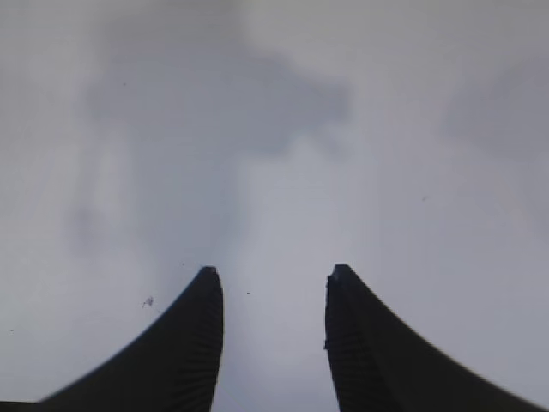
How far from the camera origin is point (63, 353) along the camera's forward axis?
0.942ft

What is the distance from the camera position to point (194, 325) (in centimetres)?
8.5

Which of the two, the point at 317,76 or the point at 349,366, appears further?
the point at 317,76

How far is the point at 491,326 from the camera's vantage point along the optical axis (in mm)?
283

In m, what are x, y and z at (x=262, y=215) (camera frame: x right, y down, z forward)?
(-0.010, 0.017, 0.277)

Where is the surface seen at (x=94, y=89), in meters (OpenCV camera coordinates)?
(-0.116, -0.064, 0.271)

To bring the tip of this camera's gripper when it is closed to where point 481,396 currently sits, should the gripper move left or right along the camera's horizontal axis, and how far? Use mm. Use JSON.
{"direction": "right", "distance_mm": 31}

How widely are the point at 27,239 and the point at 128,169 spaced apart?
8.2 centimetres

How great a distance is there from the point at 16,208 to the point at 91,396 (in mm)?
259

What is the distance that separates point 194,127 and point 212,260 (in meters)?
0.088

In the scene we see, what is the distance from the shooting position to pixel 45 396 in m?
0.290

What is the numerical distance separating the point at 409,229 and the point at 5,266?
26.8 cm

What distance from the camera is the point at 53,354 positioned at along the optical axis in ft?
0.943

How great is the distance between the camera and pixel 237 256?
0.918 ft

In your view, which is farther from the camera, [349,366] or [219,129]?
[219,129]

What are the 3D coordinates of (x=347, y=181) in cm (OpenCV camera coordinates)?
(4.7, -0.5, 27.4)

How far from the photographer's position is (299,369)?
0.941 ft

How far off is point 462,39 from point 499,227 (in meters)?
0.123

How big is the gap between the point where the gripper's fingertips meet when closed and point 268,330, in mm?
178

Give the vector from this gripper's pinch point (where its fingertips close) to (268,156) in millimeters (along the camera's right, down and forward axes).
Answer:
(-4, -47, 152)

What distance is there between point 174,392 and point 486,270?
0.264 meters

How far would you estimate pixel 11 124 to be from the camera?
0.273m

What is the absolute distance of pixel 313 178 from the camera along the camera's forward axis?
0.274m

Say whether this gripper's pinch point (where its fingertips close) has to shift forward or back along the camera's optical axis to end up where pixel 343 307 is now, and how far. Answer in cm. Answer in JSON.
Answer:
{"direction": "back", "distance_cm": 2.6}

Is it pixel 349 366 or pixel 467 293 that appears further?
pixel 467 293
